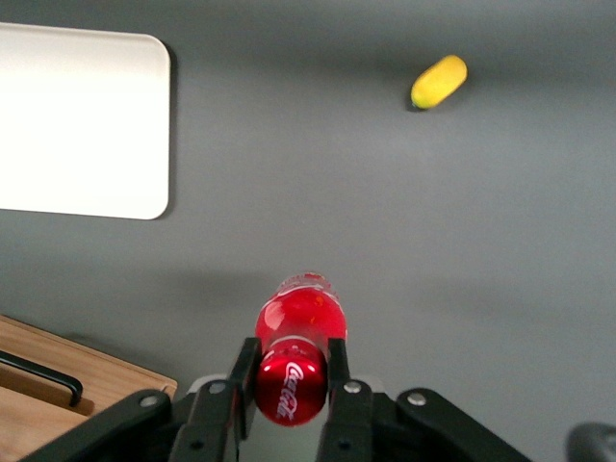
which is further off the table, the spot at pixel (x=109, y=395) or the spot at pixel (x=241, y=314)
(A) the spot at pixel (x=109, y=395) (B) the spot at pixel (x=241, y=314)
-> (A)
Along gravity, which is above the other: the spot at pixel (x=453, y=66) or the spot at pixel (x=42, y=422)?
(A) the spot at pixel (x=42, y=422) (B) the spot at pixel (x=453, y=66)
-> (A)
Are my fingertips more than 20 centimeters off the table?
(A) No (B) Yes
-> (B)
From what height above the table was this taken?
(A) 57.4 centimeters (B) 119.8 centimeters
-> (A)
